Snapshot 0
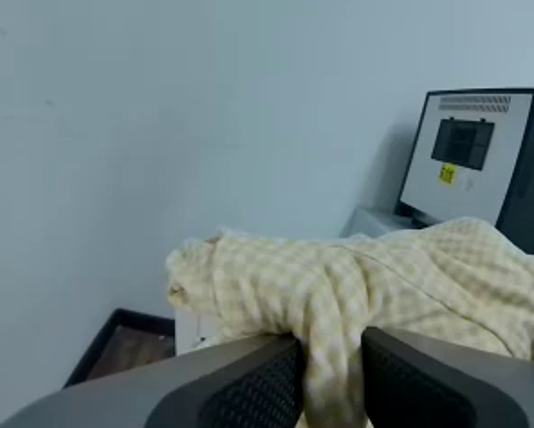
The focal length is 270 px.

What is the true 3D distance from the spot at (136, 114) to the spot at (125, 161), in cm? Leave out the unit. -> 17.5
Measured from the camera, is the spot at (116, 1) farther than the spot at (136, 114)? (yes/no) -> No
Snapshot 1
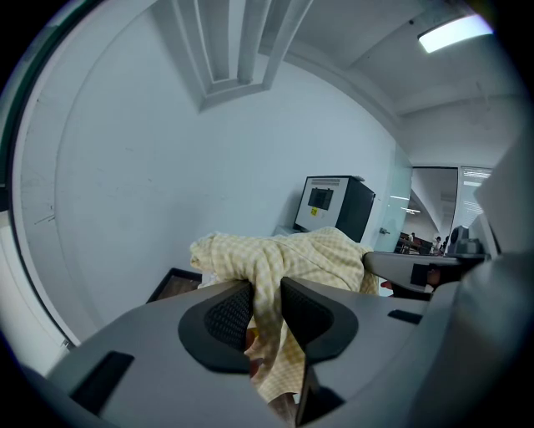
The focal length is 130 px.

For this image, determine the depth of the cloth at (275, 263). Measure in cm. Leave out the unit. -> 10.1
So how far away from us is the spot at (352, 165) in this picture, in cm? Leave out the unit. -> 123.3
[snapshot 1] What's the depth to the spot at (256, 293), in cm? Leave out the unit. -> 9.0
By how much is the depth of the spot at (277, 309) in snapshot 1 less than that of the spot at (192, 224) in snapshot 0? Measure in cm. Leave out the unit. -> 96.9
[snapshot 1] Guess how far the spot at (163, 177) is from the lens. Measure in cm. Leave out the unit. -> 69.1
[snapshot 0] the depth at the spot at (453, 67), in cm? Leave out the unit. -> 85.5
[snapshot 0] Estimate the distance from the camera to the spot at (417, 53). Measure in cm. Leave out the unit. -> 84.9
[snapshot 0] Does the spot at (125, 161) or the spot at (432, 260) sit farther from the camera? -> spot at (125, 161)
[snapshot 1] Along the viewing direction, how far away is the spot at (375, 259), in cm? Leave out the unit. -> 13.0
